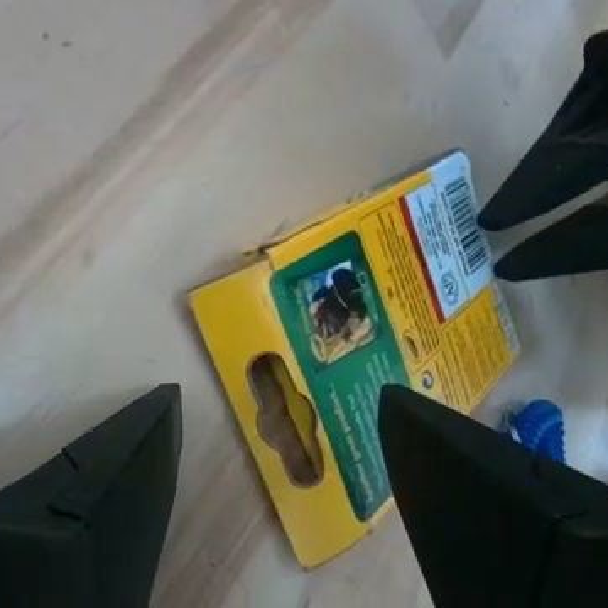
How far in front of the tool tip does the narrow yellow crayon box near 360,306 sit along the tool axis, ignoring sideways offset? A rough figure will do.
23 millimetres
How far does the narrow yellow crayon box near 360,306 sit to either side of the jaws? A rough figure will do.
right: 19 millimetres
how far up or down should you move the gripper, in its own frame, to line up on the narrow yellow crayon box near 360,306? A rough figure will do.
up: 13 millimetres
